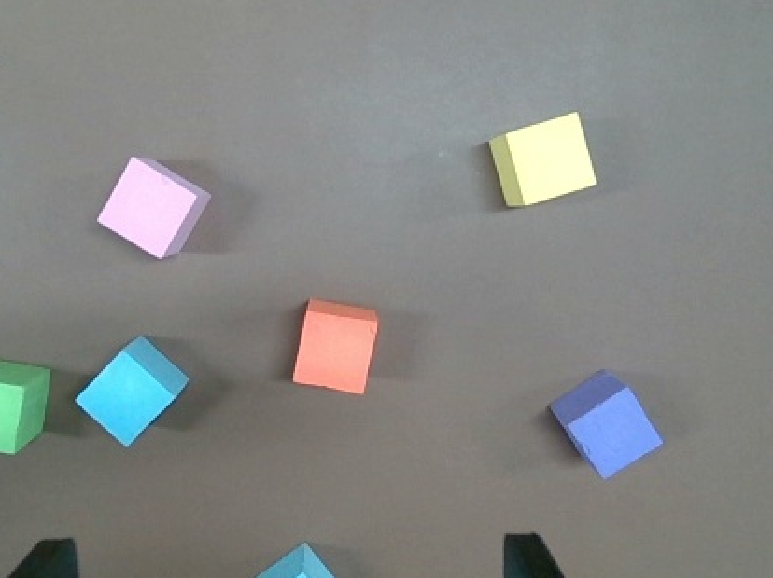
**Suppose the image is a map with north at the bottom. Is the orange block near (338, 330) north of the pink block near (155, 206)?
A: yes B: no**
A

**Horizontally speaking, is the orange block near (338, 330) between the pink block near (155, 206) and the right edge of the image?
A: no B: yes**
B

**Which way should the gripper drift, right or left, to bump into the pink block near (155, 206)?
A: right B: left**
B

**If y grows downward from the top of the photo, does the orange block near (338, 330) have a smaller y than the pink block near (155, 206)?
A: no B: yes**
A

